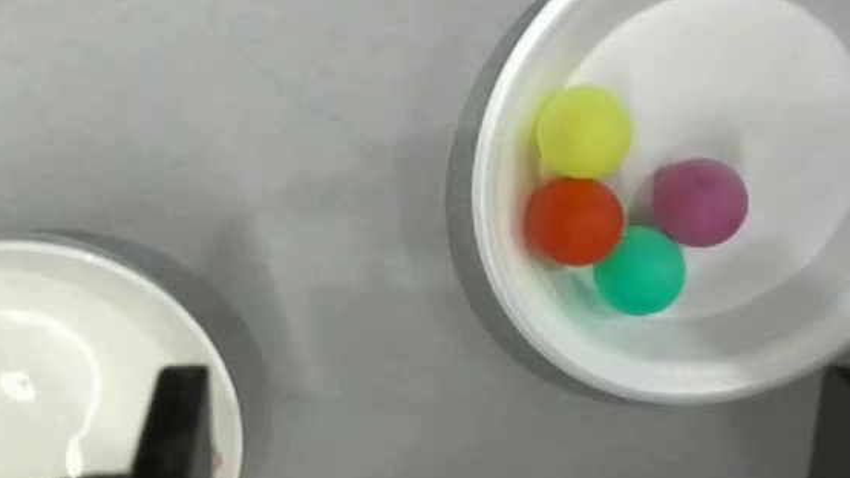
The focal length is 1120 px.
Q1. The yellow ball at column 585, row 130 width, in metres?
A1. 0.040

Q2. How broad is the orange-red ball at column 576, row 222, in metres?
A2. 0.043

